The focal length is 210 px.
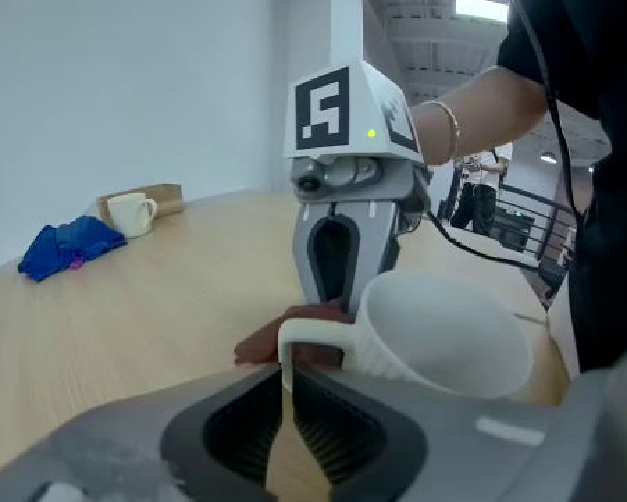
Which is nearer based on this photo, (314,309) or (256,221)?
(314,309)

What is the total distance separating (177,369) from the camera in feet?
0.45

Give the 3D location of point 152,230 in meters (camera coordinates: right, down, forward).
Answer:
(-0.381, -0.052, 0.409)

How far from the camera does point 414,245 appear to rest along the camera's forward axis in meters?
0.46

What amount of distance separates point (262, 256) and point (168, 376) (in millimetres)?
228

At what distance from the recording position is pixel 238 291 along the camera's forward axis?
24.5 cm

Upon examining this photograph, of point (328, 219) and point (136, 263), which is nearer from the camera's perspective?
point (328, 219)

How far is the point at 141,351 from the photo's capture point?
143 mm

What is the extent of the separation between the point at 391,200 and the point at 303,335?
0.346 feet

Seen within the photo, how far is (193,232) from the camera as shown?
0.41m

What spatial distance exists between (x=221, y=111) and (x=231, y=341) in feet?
2.88

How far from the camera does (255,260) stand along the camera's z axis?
32.0 centimetres

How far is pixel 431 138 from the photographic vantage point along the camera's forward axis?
0.18 metres

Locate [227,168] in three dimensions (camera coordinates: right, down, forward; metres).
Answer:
(-0.356, -0.353, 0.805)

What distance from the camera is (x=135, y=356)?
0.14 metres

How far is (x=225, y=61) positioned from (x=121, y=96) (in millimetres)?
450

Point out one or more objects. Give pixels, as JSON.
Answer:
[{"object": "mug", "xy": [444, 333]}, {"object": "blue cloth", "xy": [71, 242]}]

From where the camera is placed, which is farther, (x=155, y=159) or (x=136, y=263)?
(x=155, y=159)
